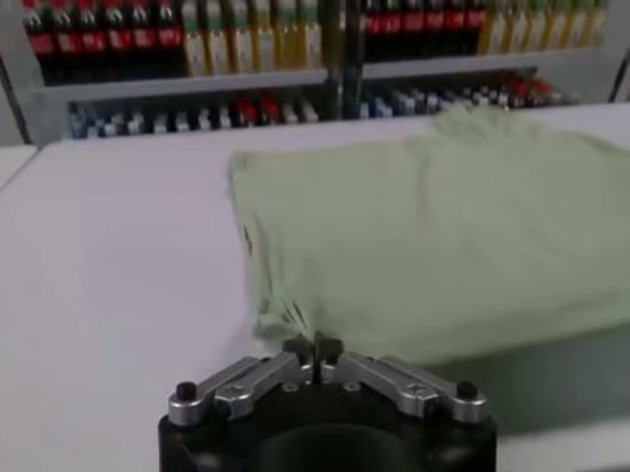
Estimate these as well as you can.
As the crow flies, pixel (189, 73) to the fabric at (479, 218) is 110.9 cm.
As the crow flies, pixel (26, 453) to pixel (624, 280) is 48.0 cm.
As the crow flies, pixel (366, 59) to pixel (75, 241) is 118.7 cm.
